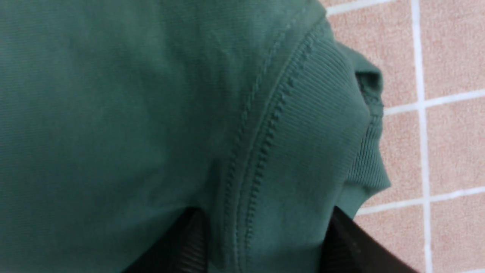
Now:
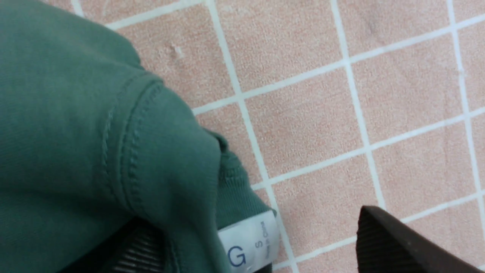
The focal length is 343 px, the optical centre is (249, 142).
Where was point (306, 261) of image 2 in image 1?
[442, 202]
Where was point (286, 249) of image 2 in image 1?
[423, 185]
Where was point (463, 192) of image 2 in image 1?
out of view
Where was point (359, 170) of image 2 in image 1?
out of view
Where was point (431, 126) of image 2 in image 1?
out of view
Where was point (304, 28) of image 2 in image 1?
out of view
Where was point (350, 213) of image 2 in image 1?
out of view
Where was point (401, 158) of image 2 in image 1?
out of view
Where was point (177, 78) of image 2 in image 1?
out of view
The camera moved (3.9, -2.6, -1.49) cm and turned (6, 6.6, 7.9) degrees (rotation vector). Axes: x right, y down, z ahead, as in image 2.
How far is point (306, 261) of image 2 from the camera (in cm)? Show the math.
In image 1: (442, 202)
Lens distortion: small
Corrected for the turn = (442, 202) rotated by (-6, -6.6, -7.9) degrees = (405, 211)
Parallax in x = 405 - 306 = 99 px
Pixels from centre = 405 - 249 = 156 px
Depth = (focal length · move right - pixels from centre · move ahead) / parallax = (343 · 3.9 - 156 · (-1.49)) / 99 = (1337.7 - (-232.44)) / 99 = 1570.14 / 99 = 15.9 cm
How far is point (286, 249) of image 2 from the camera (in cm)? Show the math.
In image 1: (423, 185)
Lens distortion: small
Corrected for the turn = (423, 185) rotated by (-6, -6.6, -7.9) degrees = (384, 198)
Parallax in x = 384 - 286 = 98 px
Pixels from centre = 384 - 249 = 135 px
Depth = (focal length · move right - pixels from centre · move ahead) / parallax = (343 · 3.9 - 135 · (-1.49)) / 98 = (1337.7 - (-201.15)) / 98 = 1538.85 / 98 = 15.7 cm
